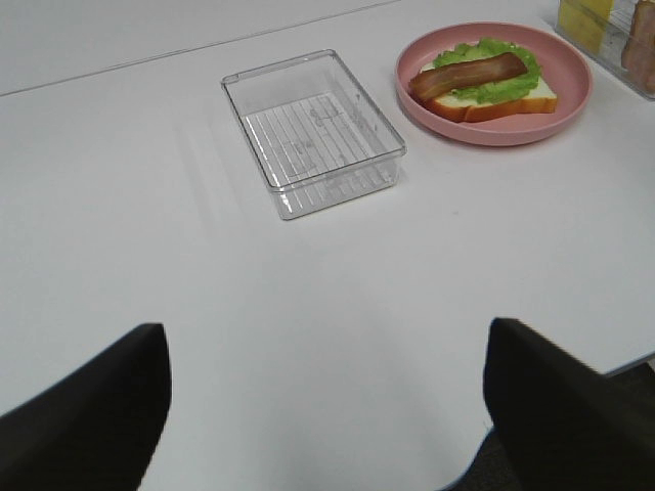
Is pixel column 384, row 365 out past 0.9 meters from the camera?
no
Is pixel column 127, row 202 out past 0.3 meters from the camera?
yes
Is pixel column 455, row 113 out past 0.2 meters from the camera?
yes
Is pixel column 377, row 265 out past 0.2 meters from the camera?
yes
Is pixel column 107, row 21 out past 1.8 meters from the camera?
no
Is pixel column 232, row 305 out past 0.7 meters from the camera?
no
